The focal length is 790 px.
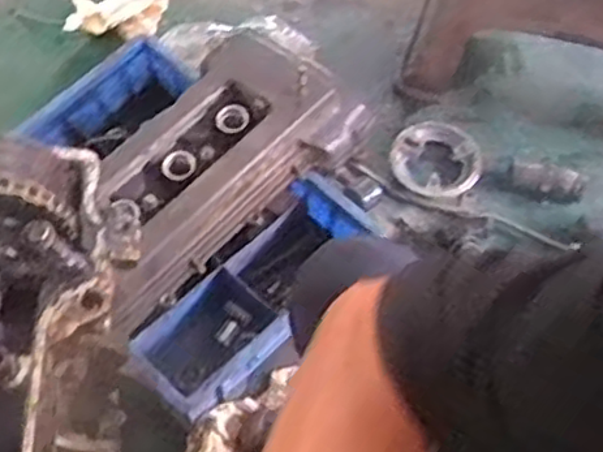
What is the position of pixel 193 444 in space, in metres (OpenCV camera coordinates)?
(-0.122, 0.246, 0.879)

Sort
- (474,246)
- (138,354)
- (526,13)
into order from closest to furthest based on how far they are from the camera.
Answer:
1. (138,354)
2. (474,246)
3. (526,13)

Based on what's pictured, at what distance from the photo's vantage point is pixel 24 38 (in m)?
1.33

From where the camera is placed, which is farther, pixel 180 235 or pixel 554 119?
pixel 554 119

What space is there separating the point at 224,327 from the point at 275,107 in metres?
0.27

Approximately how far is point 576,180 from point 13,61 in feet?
3.03

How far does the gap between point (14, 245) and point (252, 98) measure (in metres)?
0.53

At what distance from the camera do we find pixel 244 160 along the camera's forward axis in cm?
90.3

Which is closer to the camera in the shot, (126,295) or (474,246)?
(126,295)

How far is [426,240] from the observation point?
101.1 cm

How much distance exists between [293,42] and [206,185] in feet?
1.01

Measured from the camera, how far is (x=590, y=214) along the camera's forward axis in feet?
3.36

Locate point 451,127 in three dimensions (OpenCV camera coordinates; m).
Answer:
(0.198, -0.131, 1.064)

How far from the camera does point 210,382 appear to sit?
33.97 inches

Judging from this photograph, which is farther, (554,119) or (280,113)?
(554,119)

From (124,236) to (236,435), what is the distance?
49.0cm

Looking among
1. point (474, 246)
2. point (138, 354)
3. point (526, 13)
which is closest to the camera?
point (138, 354)

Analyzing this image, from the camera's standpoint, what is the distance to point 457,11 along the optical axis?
1.17 meters

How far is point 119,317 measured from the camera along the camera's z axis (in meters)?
0.84

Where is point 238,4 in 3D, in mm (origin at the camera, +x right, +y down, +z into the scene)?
(-99, -348, 1255)

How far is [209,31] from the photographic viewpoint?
1079 millimetres

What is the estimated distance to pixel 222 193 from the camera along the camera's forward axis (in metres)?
0.89

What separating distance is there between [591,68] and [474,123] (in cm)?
26.6
